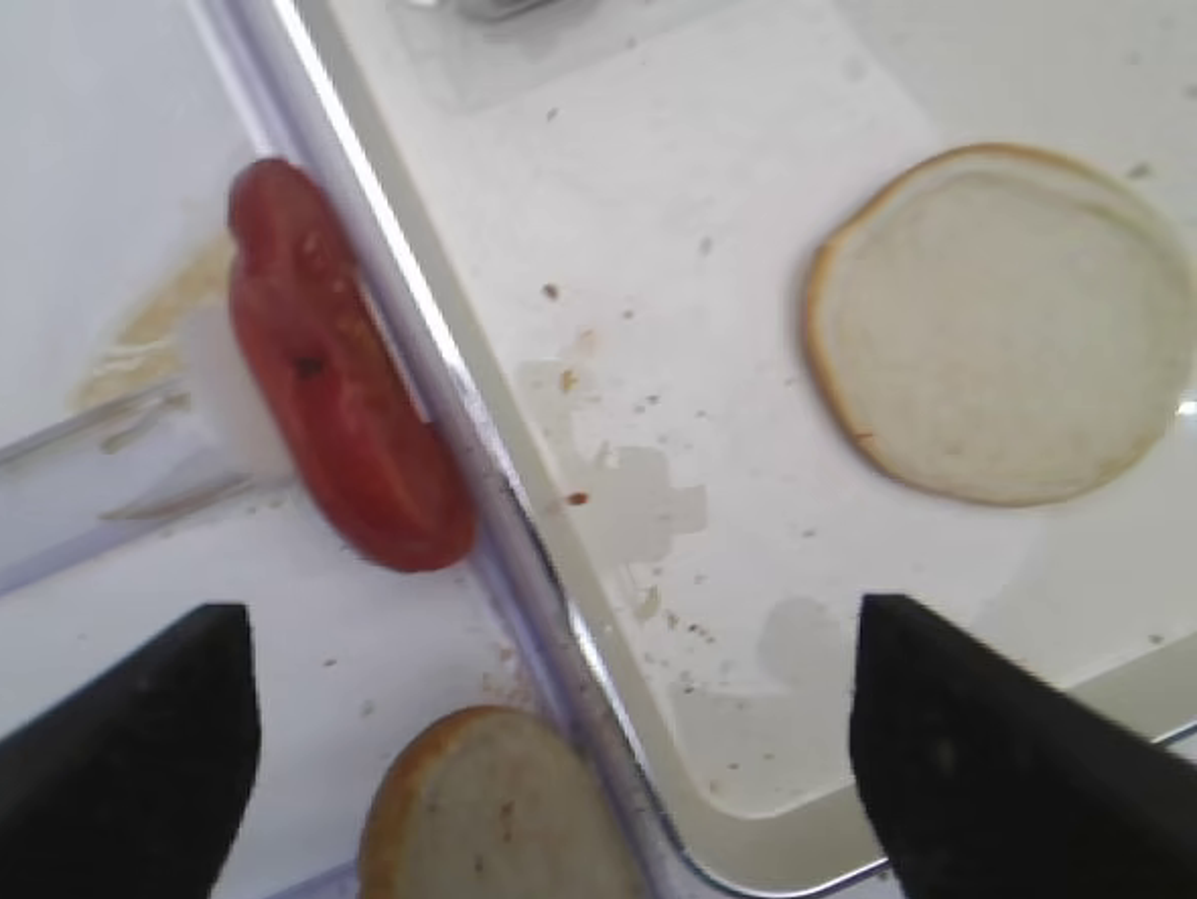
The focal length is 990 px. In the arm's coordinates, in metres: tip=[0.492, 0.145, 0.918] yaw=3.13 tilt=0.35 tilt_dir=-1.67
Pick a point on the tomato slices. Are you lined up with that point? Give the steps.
Tomato slices: at (341, 398)
Spot straight below the gripper: (531, 538)
Gap right in the picture ≈ -0.039 m
Gap up in the picture ≈ 0.035 m
Picture right, in the arm's axes = (cos(yaw), sin(yaw)) = (cos(3.13), sin(3.13)) = (-1.000, 0.012)
Picture up, in the arm's axes = (-sin(yaw), cos(yaw)) = (-0.012, -1.000)
Move = gap right × picture right + gap up × picture up = -0.039 × (-1.000, 0.012) + 0.035 × (-0.012, -1.000) = (0.039, -0.035) m
Target = tip + move = (0.492, 0.145) + (0.039, -0.035) = (0.531, 0.110) m
Length of the move = √(0.039² + (-0.035)²) = 0.052 m
Lined up (within 0.02 m)? 0.052 ≥ 0.02, so no
